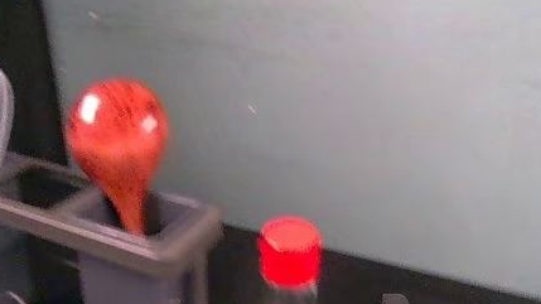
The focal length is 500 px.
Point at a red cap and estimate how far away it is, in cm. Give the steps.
Location: (289, 239)
Edges: (290, 217), (290, 286)
Size in the image = 286 − 217 = 69 px
Physical size ≈ 3.5 cm
Depth = focal length × physical size / size in the image = 500 × 3.5 / 69 = 25.4 cm
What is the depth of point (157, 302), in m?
0.267
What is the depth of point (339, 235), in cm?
88.5
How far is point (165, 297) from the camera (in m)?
0.265
